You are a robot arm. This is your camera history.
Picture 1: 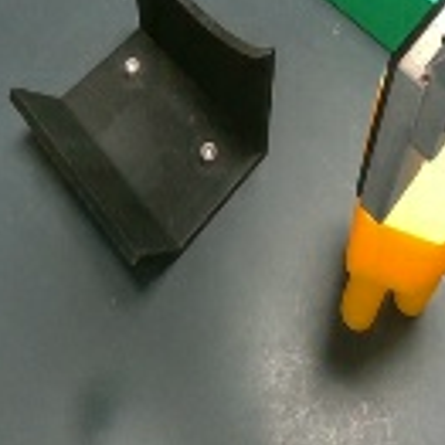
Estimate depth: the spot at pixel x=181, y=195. 12.8 in
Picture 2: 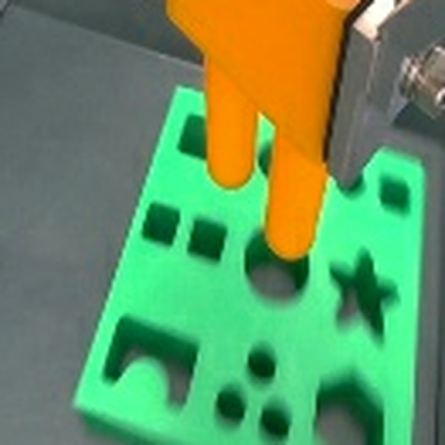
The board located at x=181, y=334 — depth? 15.7 in
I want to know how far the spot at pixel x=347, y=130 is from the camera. 5.0 in
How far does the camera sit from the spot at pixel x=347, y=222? 17.3 in
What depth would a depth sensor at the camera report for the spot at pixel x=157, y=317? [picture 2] 15.8 in
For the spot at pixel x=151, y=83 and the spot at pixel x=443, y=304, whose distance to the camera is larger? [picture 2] the spot at pixel x=151, y=83
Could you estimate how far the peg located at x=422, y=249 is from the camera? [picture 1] 8.4 in
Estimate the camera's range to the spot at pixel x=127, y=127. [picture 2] 20.9 in
